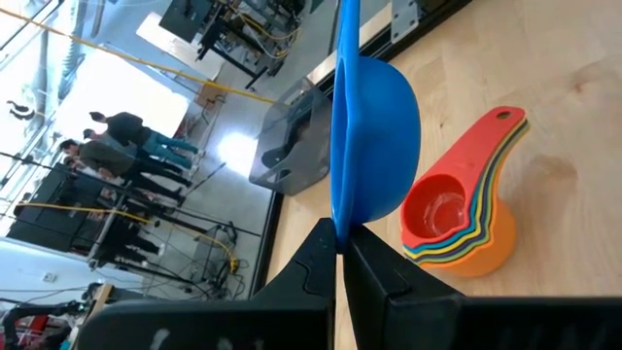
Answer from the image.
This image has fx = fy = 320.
farther from camera: pixel (466,14) than pixel (136,238)? True or false?
False.
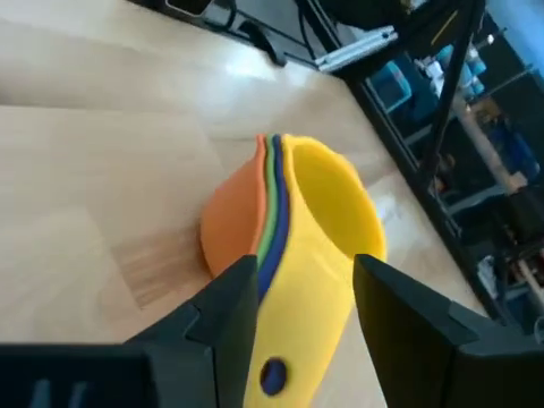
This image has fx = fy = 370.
farther from camera: pixel (314,263) than pixel (399,41)? True or false?
False.
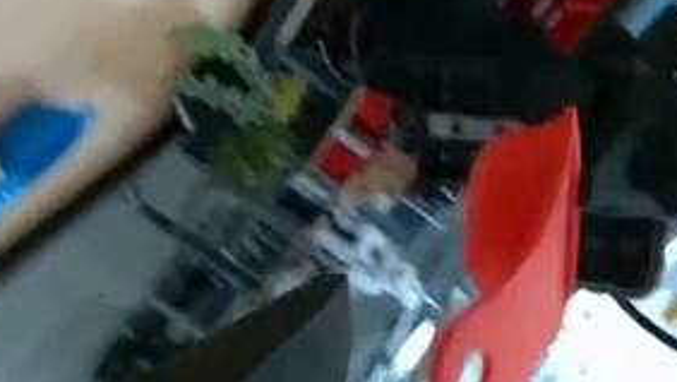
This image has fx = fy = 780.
farther from camera: pixel (601,371) than pixel (10,255)? True or false?
True.
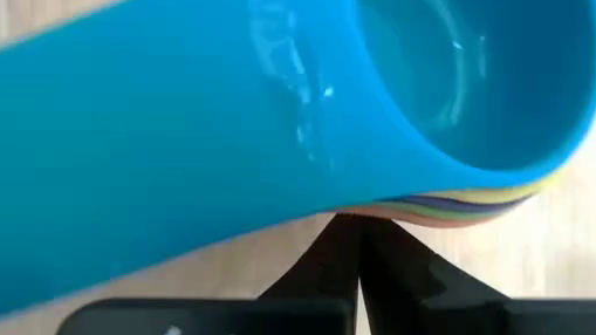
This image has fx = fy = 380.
farther from camera: pixel (108,326) than pixel (508,138)? True or false?
False.
